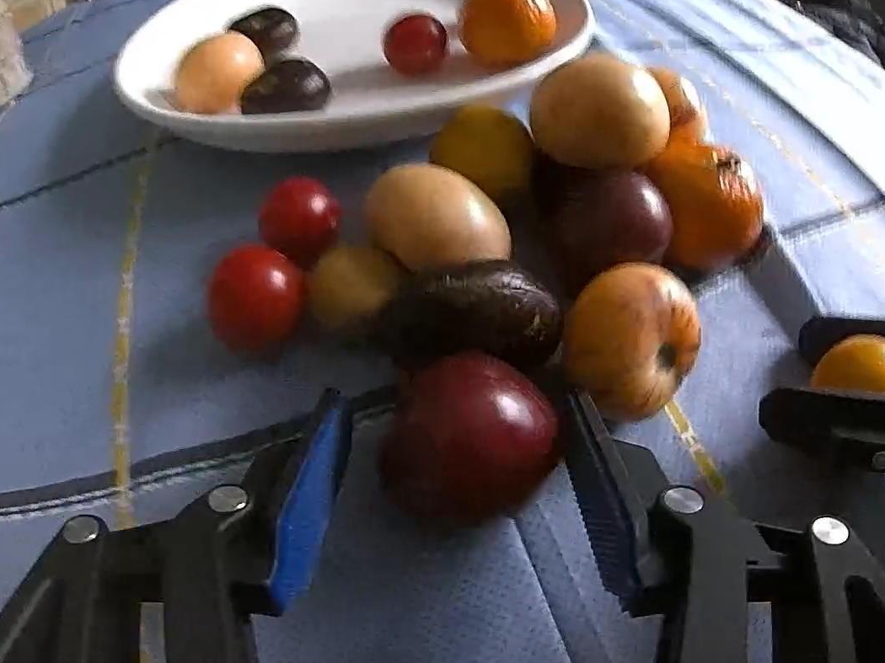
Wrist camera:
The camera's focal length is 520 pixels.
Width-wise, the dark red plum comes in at 35 mm.
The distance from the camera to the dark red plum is 98 mm.
